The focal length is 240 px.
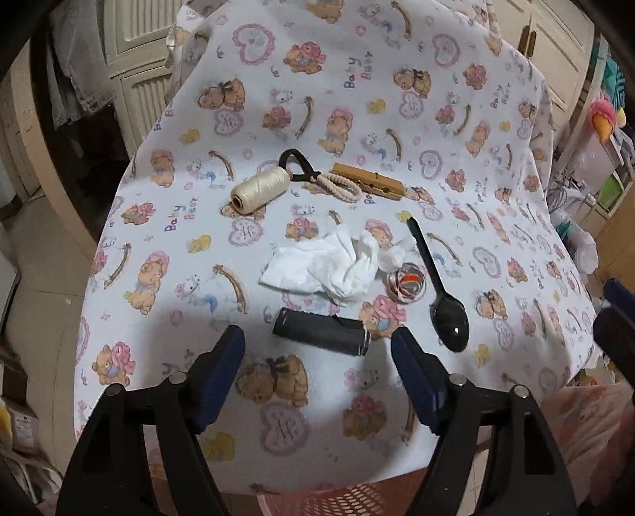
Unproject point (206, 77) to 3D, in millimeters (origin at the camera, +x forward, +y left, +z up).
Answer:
(124, 79, 135)

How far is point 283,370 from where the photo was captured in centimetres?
11.6

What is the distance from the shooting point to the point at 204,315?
12.8 cm

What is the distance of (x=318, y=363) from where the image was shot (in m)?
0.12

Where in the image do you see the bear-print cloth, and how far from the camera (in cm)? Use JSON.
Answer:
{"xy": [397, 79], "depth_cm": 16.1}

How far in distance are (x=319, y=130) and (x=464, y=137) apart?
0.530 feet

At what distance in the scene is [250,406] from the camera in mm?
103

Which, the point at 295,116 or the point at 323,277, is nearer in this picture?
the point at 323,277

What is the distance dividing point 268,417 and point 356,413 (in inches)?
1.73

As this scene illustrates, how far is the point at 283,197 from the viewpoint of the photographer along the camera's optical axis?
196 mm

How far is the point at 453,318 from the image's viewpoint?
0.462 feet

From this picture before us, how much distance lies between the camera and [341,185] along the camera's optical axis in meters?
0.21

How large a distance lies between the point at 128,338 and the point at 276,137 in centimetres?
19.2

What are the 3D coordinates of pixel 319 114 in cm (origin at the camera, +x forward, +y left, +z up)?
(18.4, -0.3, 13.1)

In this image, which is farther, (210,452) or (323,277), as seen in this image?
(323,277)

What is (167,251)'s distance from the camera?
150mm

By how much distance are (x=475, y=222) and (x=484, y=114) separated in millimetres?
124

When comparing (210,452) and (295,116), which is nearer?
(210,452)

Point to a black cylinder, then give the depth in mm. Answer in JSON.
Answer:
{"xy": [322, 332], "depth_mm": 122}
